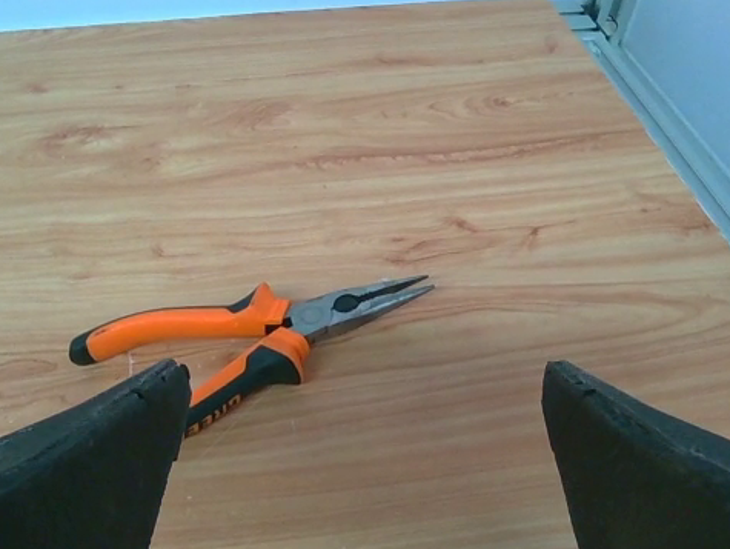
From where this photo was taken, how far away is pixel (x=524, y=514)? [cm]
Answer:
Approximately 22.1 cm.
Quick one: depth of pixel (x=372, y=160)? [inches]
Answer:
That's 14.3 in.
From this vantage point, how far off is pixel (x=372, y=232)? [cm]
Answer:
32.2 cm from the camera.
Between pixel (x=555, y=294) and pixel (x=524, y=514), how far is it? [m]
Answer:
Straight line: 0.113 m.
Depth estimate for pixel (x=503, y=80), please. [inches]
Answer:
Roughly 16.6 in from the viewpoint.
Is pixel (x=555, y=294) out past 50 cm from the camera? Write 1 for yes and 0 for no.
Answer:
0
